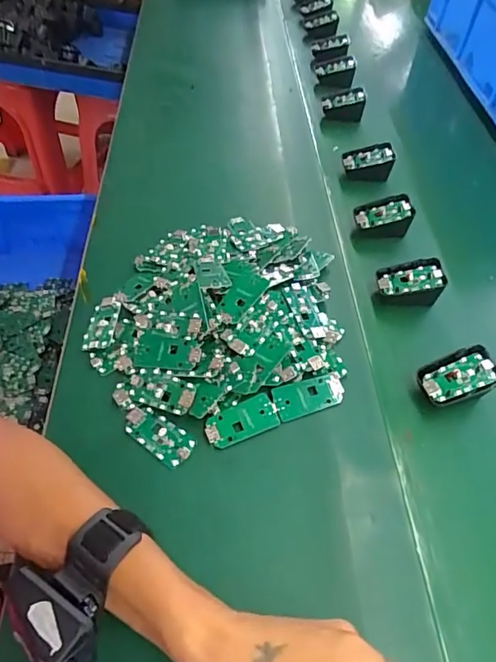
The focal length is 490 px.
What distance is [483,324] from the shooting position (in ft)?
1.837

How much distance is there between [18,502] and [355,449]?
10.17 inches

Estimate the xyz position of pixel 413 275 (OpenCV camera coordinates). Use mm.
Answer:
(178, -59, 524)

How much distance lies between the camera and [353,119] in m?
0.784

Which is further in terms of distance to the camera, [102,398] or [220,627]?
[102,398]

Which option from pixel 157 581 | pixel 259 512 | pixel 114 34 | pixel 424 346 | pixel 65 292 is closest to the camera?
pixel 157 581

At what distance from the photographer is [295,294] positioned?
486 millimetres

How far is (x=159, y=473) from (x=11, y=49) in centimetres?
131.0

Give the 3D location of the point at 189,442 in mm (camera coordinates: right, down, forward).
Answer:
(-50, 95, 413)

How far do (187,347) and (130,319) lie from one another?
8.2 centimetres

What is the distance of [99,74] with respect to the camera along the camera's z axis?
4.080 feet

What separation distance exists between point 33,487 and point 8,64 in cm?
133.4

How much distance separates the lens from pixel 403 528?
376mm

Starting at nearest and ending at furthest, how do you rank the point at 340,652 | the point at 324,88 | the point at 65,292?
the point at 340,652 → the point at 324,88 → the point at 65,292

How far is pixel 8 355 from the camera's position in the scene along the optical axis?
2.824 ft

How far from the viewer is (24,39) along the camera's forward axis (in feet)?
4.115

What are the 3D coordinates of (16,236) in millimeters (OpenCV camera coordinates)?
(-500, -204, 1054)

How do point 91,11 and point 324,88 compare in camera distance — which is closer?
point 324,88

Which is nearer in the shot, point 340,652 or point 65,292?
point 340,652

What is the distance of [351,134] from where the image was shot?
775 millimetres

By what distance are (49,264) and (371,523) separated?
0.946 meters

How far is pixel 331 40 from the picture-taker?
0.909 m

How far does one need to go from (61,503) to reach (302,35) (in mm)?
1059
